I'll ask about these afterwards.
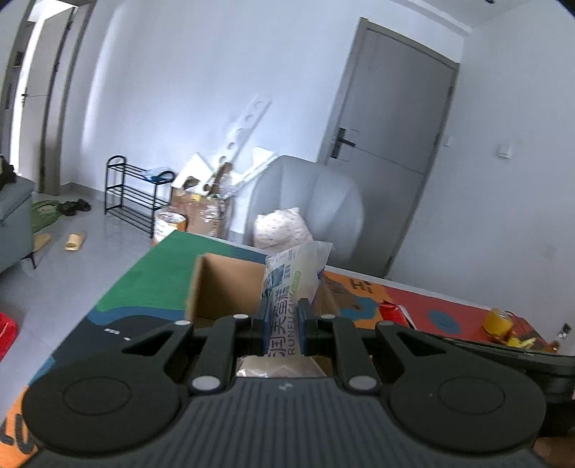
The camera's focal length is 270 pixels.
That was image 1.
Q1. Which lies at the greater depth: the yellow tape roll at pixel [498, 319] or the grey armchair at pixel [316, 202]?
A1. grey armchair

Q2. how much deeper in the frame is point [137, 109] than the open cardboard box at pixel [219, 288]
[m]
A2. 1.53

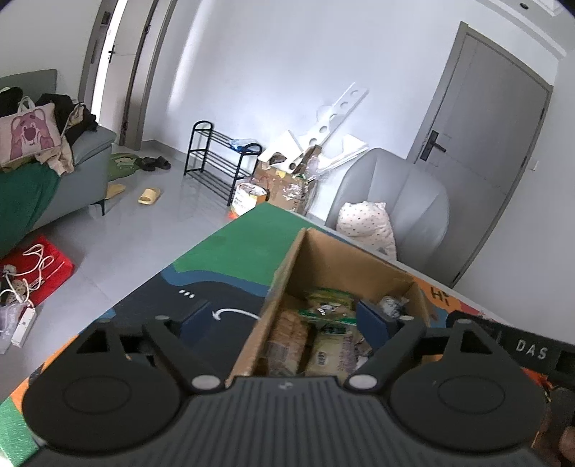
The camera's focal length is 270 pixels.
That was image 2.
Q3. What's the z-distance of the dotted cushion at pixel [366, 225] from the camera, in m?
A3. 0.98

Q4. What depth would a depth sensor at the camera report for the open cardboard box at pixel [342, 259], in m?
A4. 0.31

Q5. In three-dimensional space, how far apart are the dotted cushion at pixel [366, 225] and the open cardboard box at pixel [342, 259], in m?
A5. 0.72

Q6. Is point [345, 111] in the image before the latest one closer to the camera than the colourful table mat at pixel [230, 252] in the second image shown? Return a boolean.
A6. False

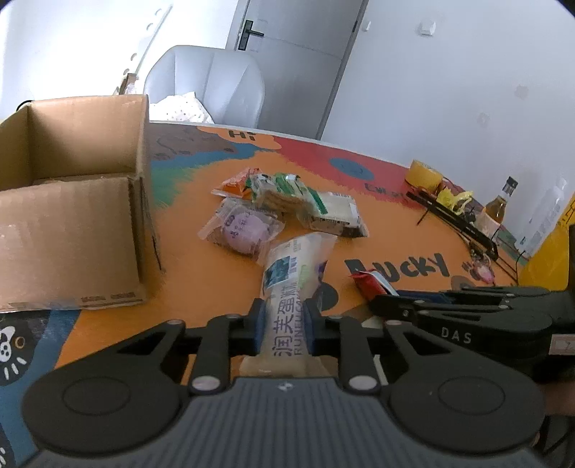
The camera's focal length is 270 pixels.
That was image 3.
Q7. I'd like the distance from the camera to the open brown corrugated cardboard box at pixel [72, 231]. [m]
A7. 0.10

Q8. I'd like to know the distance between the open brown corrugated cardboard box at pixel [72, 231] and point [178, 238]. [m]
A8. 0.13

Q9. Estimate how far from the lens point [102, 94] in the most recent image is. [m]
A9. 1.24

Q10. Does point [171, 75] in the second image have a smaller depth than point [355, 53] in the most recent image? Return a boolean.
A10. False

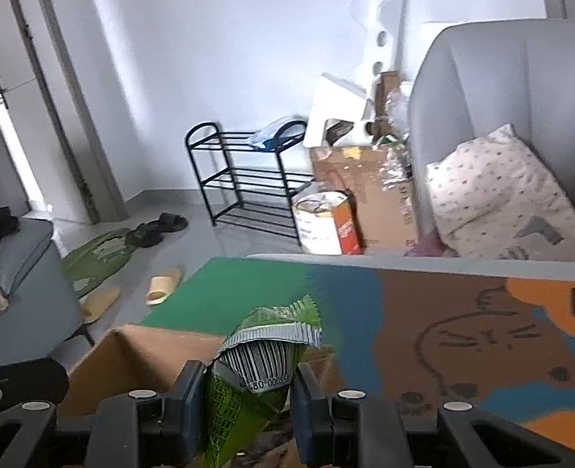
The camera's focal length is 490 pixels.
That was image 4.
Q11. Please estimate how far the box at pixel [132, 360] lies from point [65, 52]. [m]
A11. 2.79

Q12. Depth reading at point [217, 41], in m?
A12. 2.24

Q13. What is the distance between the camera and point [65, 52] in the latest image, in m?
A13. 2.56

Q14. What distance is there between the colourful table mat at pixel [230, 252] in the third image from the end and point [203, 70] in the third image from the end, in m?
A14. 2.40

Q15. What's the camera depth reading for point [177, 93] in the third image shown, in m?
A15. 0.89

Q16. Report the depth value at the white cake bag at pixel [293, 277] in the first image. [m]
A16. 0.16

